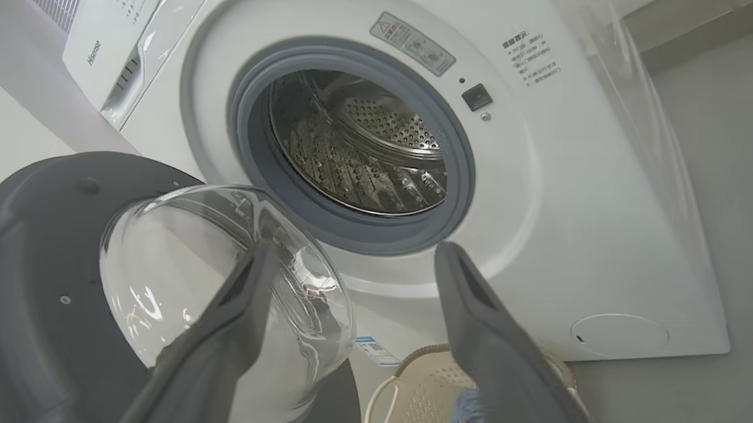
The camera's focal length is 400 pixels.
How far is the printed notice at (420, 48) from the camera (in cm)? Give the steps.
Physical span ≈ 7.8 cm
Opposite edges: (377, 21), (449, 67)
Span in the image = √((449 - 377)² + (67 - 21)²) = 85 px
Distance from the camera = focal length × physical span / span in the image = 400 × 7.8 / 85 = 36.7 cm
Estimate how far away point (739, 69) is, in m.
0.762
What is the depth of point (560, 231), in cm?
42.2
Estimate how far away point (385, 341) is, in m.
0.739
